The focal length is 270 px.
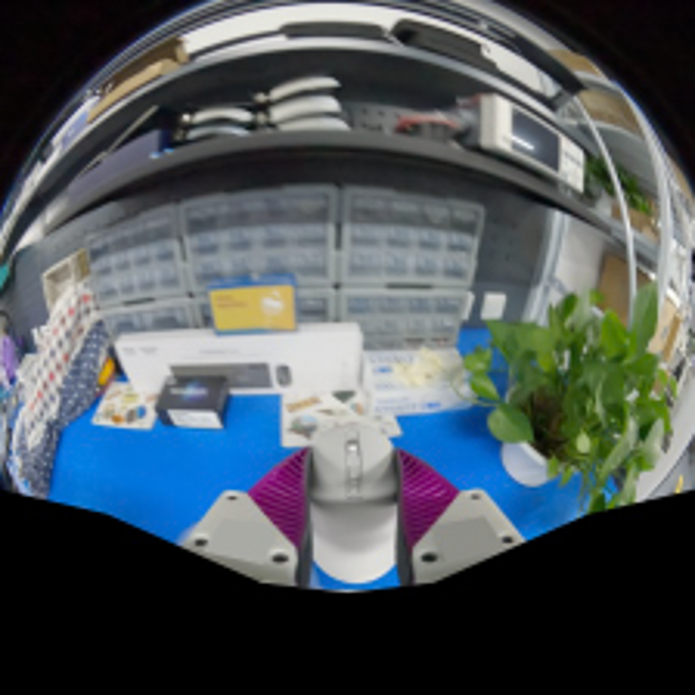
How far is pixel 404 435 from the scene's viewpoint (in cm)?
45.7

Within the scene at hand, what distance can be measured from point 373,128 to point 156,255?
52.1cm

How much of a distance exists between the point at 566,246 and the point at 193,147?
1107 mm

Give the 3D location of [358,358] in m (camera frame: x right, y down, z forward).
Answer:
(0.019, 0.022, 0.506)

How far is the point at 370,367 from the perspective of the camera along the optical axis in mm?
505

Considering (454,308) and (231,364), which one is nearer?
(231,364)

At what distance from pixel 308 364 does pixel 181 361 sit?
0.257m

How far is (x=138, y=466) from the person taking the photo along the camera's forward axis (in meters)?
0.337

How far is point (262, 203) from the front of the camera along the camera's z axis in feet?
1.260

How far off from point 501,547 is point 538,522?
1.348ft

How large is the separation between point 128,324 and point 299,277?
41.8 cm

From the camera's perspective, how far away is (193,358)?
0.461 metres

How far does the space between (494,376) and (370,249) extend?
16.89 inches

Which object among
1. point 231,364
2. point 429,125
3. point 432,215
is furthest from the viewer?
point 231,364

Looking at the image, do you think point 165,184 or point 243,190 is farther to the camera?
point 165,184

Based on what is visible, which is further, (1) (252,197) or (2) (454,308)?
(2) (454,308)

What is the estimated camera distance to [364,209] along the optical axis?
1.359 feet

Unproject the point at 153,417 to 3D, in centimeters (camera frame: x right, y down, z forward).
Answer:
(-40.4, 14.7, 44.0)

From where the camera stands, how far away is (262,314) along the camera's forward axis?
0.433 metres

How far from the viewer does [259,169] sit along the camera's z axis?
0.468m

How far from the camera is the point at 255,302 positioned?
1.376 ft

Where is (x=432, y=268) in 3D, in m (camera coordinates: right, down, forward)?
(0.165, -0.152, 0.497)

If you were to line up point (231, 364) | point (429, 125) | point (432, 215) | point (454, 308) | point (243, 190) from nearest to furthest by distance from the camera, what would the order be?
point (429, 125), point (243, 190), point (432, 215), point (231, 364), point (454, 308)
